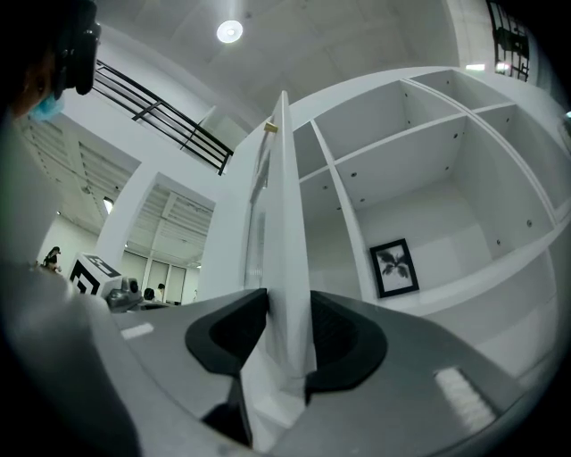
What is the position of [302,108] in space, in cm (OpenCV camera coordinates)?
(15.4, -121.1, 114.0)

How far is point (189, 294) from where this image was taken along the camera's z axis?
185.51 inches

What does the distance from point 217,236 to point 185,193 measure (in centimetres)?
75.0

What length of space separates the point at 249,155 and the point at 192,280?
6.12 m

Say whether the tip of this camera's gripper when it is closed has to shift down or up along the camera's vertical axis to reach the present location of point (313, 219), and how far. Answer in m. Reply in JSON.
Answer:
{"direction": "up", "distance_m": 0.074}

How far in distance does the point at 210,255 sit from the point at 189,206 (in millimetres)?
1199

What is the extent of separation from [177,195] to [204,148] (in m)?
0.89

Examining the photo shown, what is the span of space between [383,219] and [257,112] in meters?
4.10

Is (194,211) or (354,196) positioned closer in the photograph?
(354,196)

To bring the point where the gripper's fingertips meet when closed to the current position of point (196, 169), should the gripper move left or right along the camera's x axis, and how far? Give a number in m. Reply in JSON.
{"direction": "left", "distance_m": 1.107}

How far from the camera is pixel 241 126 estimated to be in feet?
9.20

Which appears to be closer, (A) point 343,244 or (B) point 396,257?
(B) point 396,257

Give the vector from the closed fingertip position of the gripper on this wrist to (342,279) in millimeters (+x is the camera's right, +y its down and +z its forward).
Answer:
(183, 123, 289)

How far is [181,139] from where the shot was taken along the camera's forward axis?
151.9 cm

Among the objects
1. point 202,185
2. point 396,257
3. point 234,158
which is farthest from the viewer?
point 234,158

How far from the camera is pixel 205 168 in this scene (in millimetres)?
1517

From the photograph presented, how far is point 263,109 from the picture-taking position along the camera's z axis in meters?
3.10

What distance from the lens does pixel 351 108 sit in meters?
0.39

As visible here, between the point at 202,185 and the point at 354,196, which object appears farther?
the point at 202,185

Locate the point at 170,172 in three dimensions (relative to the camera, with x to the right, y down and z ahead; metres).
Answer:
(-1.257, -0.563, 1.133)

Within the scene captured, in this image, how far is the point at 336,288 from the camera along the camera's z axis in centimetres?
39.4

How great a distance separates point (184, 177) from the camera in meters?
1.26

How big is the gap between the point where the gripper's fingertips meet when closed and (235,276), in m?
0.79

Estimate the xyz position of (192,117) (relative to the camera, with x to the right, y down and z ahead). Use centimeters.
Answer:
(-184.9, -209.6, 187.4)

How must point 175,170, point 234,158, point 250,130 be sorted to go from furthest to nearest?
point 250,130
point 234,158
point 175,170

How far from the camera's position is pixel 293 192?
0.12 m

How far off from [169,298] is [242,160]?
6154 mm
